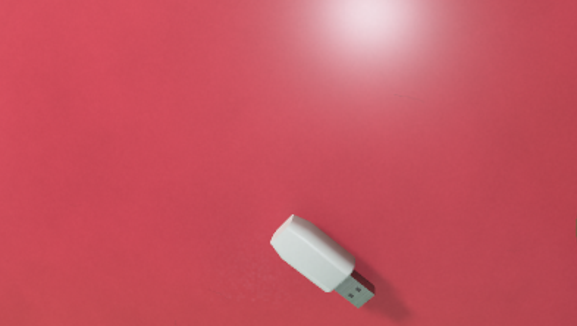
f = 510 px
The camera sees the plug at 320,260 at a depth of 16.1 centimetres.
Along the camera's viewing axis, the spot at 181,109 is 16.0 centimetres out.
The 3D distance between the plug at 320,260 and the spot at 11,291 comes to 15.0 centimetres.
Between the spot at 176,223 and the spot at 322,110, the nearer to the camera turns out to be the spot at 322,110.
